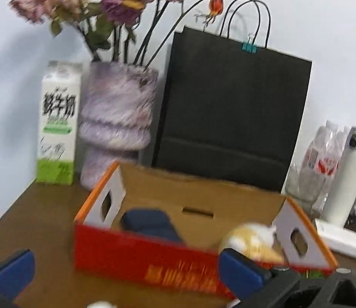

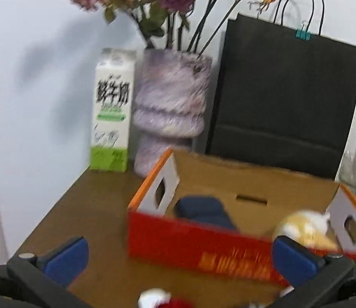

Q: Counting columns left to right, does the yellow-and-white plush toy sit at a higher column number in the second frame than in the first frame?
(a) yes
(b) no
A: (a)
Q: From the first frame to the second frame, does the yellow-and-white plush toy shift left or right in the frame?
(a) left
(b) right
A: (b)
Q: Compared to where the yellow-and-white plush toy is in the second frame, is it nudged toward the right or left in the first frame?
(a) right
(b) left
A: (b)
